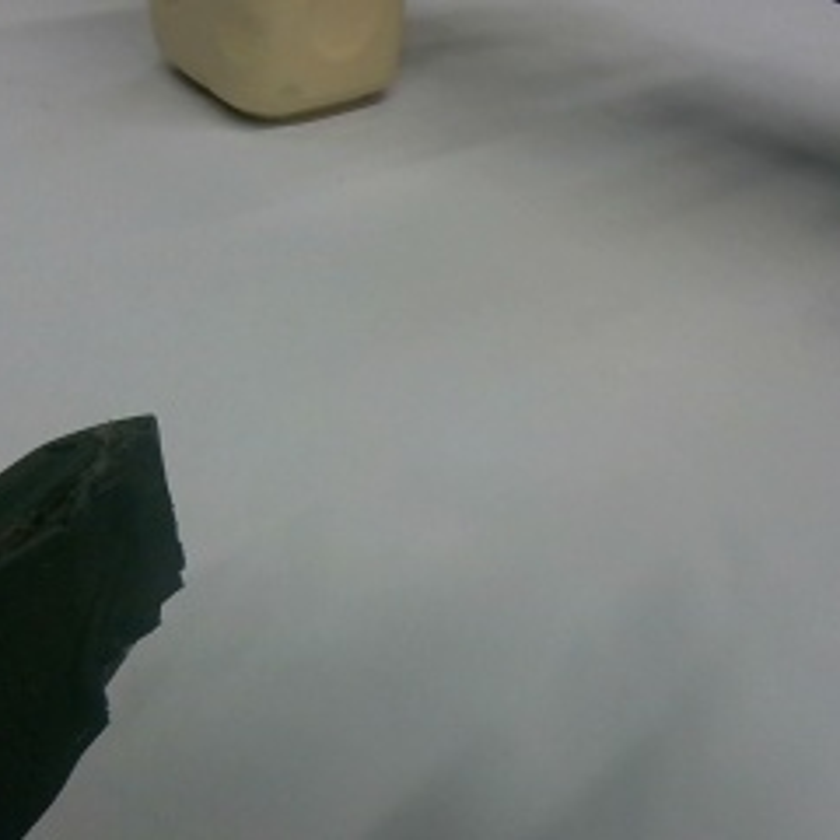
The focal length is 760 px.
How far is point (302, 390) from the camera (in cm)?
20.4
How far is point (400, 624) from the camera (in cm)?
16.2
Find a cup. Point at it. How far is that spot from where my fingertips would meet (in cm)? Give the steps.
Where the fingertips would meet: pixel (537, 471), depth ~ 11.4 cm
Cup: pixel (278, 54), depth ~ 27.7 cm
Forward = object depth - fingertip depth = 27.7 - 11.4 = 16.3 cm
Right of the fingertips ~ -8.1 cm
Down from the fingertips ~ -14.2 cm
Total distance = sqrt(forward**2 + right**2 + down**2) = sqrt(16.3**2 + (-8.1)**2 + (-14.2)**2) = 23.1 cm
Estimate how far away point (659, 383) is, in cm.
23.0
